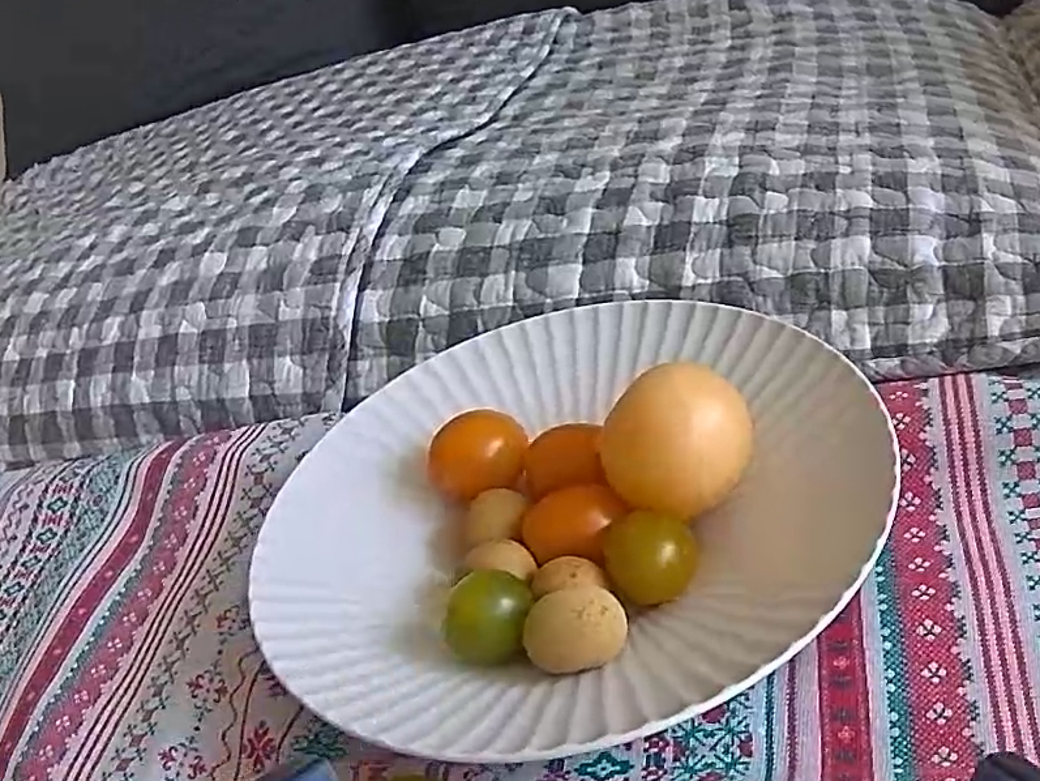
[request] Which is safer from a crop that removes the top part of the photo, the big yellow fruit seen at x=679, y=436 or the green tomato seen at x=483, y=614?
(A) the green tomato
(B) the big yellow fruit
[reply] (A)
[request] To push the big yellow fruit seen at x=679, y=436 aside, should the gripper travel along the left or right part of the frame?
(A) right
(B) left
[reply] (A)
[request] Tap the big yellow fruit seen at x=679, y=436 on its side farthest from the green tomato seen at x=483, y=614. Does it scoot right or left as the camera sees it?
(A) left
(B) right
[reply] (A)
